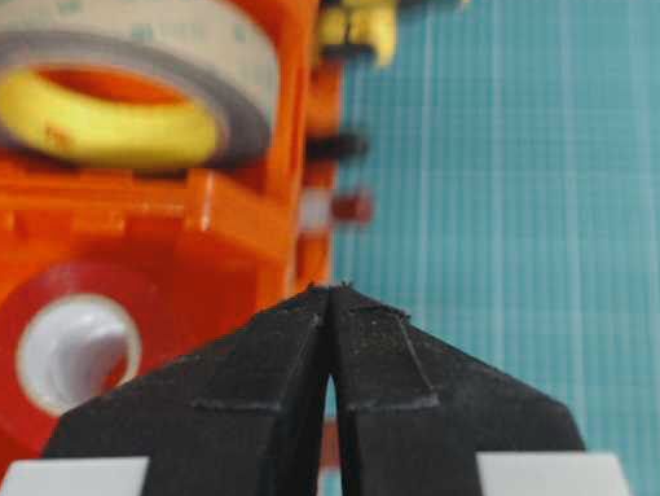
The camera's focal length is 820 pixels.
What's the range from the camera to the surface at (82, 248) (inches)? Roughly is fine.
about 12 in

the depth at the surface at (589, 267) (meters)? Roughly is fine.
about 0.55 m

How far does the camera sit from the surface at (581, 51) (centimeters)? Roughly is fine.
about 61 cm

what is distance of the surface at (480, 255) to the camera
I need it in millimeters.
about 557 mm

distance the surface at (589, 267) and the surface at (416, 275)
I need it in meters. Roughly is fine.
about 0.12 m

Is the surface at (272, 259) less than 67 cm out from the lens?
yep

